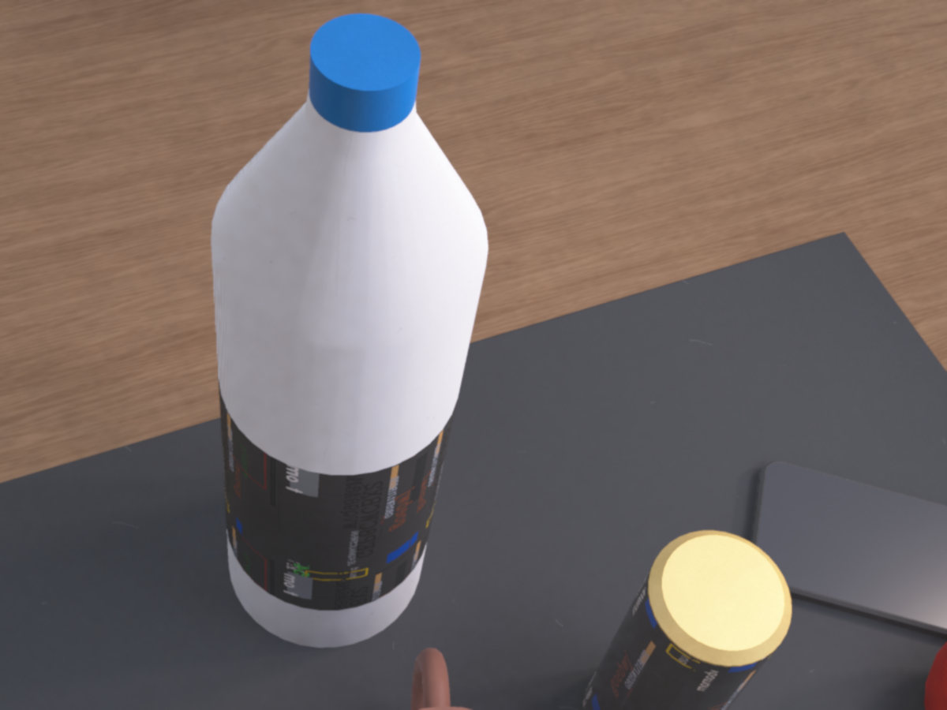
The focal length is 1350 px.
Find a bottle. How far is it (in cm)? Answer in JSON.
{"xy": [341, 341], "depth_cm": 40.5}
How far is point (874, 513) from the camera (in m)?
0.661
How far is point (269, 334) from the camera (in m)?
0.411
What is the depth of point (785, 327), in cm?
73.1
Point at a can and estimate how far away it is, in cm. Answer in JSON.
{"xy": [694, 628], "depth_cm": 47.6}
